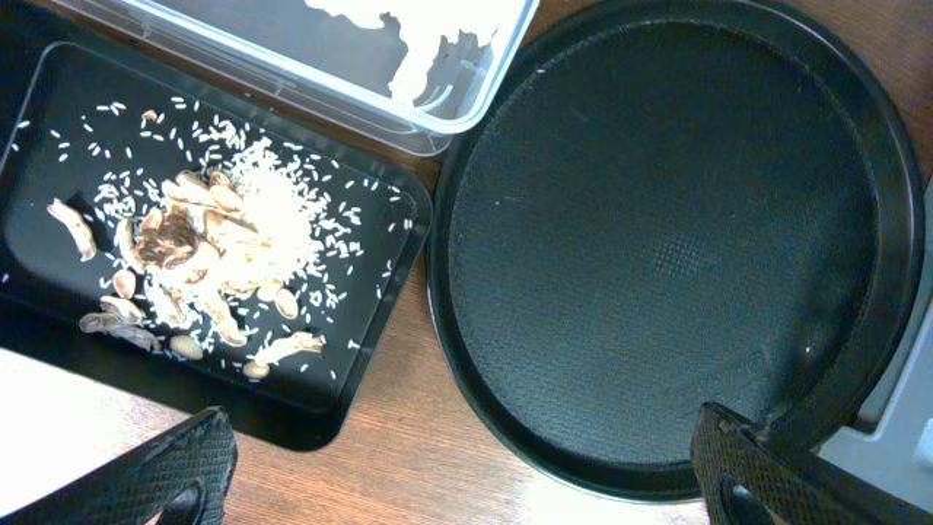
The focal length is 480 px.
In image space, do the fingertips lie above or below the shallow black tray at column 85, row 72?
In the image, the fingertips are below the shallow black tray at column 85, row 72.
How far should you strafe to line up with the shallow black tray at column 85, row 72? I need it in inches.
Should be 9.3 inches left.
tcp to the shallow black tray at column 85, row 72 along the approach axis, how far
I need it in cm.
I'd say 24.1 centimetres.
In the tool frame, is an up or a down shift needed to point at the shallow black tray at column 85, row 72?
Shift up.
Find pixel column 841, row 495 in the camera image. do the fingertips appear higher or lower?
In the camera image, the fingertips appear higher than pixel column 841, row 495.
